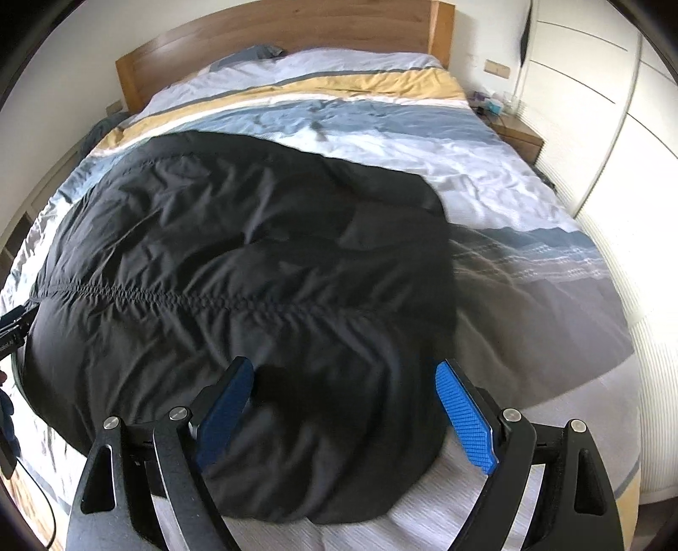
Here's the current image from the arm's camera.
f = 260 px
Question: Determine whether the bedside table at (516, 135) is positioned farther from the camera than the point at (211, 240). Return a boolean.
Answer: true

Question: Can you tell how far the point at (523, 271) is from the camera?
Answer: ~297 millimetres

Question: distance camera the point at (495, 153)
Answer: ~498 millimetres

